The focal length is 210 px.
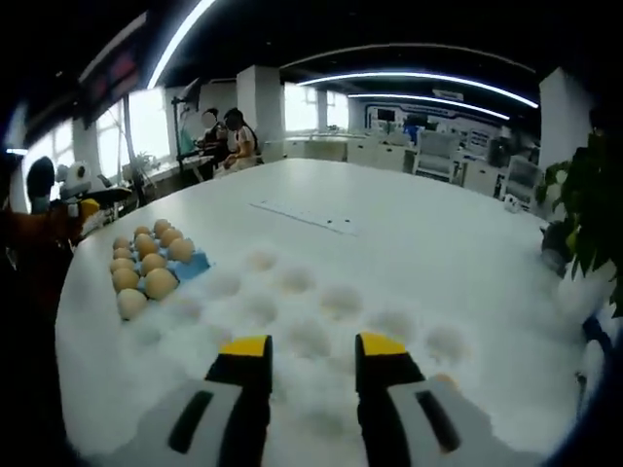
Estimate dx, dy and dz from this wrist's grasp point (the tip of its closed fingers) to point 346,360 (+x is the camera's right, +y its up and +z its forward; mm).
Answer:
(10, -27, -6)

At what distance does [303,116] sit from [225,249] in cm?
608.6

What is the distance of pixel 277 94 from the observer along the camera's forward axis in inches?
141.36

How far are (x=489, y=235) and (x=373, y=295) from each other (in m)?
0.351

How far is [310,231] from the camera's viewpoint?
1.146ft

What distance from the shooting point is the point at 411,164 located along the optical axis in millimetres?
2193

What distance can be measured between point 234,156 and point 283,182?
1749 millimetres

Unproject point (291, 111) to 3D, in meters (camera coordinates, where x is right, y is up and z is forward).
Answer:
(-0.629, 3.553, 4.807)

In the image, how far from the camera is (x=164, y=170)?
1.597 metres

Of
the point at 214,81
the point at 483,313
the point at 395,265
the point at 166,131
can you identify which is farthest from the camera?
the point at 214,81

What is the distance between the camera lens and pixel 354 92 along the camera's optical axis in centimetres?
554.6

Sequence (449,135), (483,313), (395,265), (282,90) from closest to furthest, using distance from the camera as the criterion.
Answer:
(483,313) < (395,265) < (449,135) < (282,90)

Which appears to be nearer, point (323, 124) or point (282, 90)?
point (282, 90)

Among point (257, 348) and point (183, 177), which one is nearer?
point (257, 348)

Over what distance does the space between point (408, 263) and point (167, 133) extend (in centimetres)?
462.7

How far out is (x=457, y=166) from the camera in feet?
5.858

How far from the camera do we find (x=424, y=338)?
132 mm

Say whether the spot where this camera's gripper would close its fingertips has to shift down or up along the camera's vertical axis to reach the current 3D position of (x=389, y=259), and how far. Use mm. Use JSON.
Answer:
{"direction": "up", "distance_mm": 29}

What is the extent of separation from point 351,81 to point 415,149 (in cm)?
465.7

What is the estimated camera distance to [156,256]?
202mm

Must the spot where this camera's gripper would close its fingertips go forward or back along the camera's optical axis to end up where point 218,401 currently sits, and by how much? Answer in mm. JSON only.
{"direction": "back", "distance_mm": 80}

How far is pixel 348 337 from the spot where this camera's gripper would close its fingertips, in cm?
2.6

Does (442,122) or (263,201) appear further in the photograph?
(442,122)

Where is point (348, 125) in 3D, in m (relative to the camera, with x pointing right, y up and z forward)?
(1.227, 4.092, 6.365)

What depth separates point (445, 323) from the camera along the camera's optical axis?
0.141 metres

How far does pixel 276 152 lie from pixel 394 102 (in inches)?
198.16

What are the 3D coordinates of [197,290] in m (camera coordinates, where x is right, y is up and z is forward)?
(-0.120, -0.052, 0.181)
